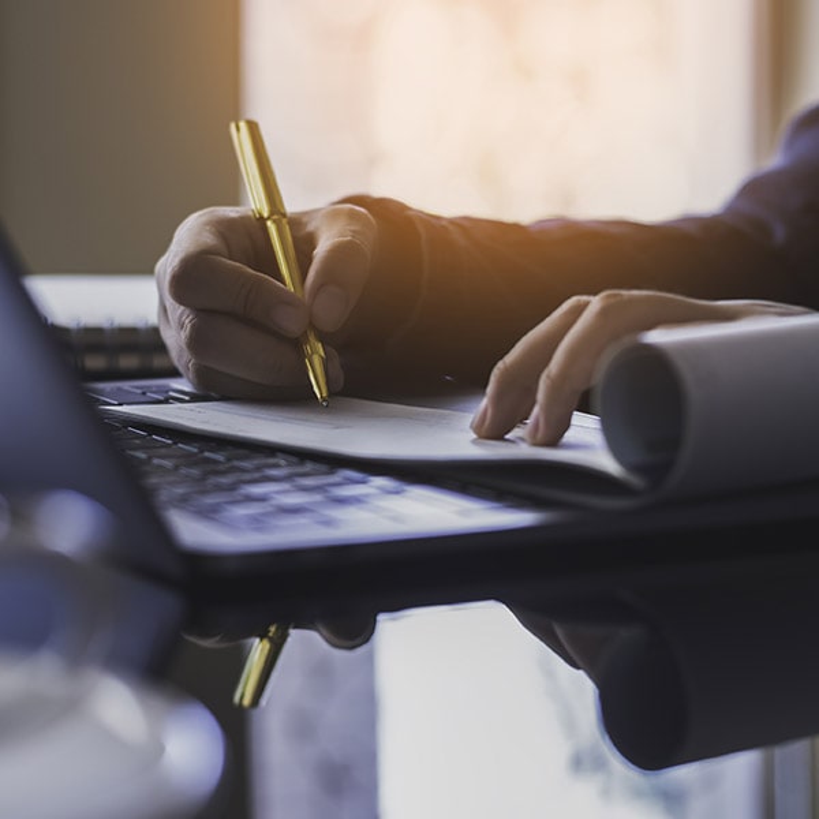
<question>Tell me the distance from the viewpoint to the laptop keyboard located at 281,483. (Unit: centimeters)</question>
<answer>77.0 centimeters</answer>
